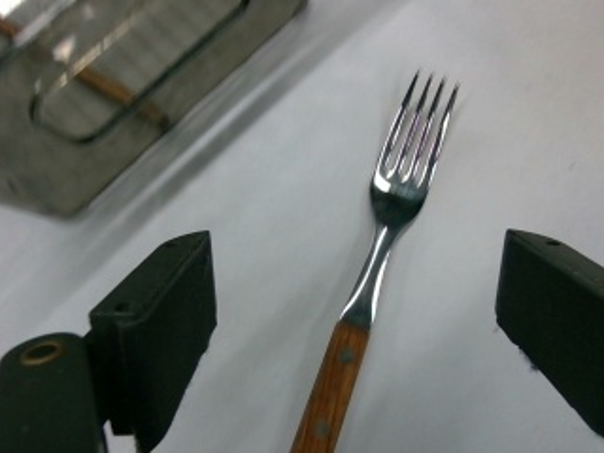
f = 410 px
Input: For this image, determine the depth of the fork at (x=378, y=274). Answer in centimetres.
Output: 16.6 cm
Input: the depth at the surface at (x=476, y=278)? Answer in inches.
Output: 6.4 in
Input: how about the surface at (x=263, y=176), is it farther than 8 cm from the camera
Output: yes
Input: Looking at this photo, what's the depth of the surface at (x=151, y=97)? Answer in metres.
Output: 0.154 m
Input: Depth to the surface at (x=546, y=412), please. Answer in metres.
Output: 0.153 m
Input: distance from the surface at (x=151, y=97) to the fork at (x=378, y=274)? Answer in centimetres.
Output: 11.0 cm
